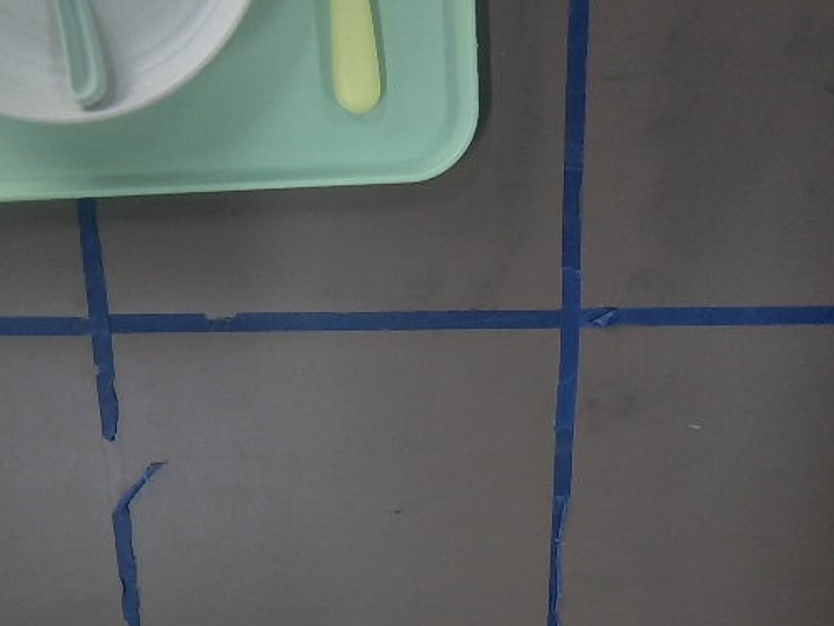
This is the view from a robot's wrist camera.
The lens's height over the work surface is 39.8 cm.
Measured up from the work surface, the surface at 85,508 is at 0.0 cm.
